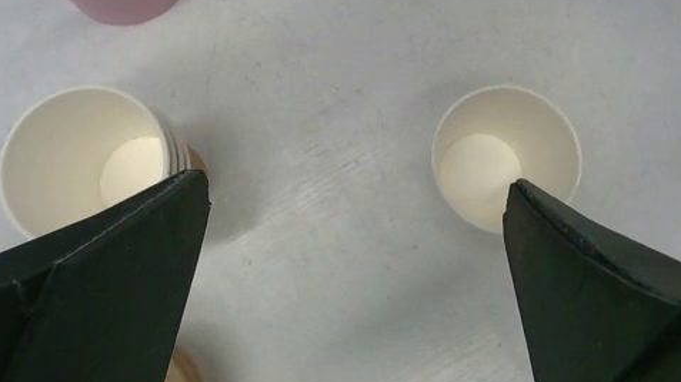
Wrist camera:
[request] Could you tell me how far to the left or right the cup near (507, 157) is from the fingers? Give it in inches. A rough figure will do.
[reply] right by 4 in
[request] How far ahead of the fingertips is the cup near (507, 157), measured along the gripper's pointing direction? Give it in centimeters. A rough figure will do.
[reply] roughly 16 cm
